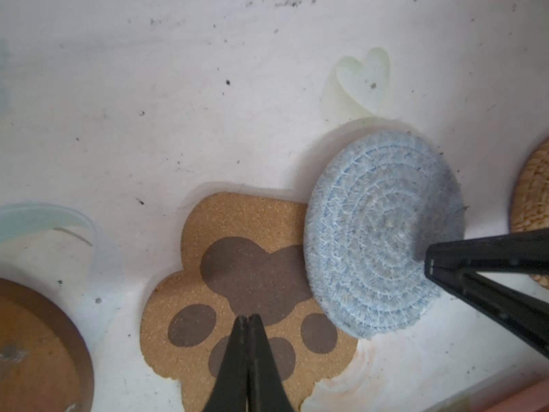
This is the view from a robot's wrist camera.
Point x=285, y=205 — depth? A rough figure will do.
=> 12 centimeters.
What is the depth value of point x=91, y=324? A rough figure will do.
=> 11 centimeters.
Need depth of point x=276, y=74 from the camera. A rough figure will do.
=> 12 centimeters.
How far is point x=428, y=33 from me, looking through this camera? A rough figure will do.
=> 14 centimeters.
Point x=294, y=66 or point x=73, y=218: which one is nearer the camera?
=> Point x=73, y=218.
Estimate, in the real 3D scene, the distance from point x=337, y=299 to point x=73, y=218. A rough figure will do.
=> 14 centimeters.
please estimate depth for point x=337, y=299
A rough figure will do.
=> 12 centimeters.
